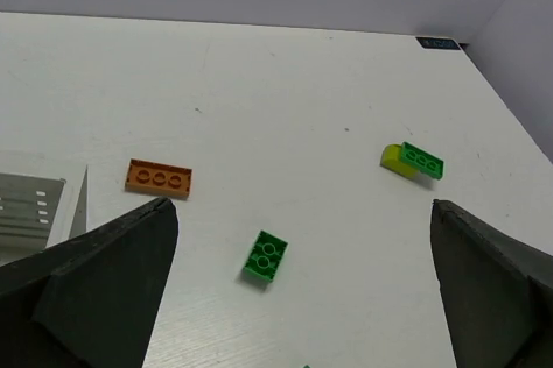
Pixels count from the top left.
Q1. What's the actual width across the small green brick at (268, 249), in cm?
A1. 3.1 cm

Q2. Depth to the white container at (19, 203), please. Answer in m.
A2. 0.324 m

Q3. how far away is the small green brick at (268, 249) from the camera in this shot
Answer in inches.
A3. 18.4 in

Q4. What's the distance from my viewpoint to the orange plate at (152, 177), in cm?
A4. 47.4 cm

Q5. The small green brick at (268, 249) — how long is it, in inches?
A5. 1.8 in

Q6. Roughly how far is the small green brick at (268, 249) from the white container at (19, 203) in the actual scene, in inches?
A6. 8.9 in

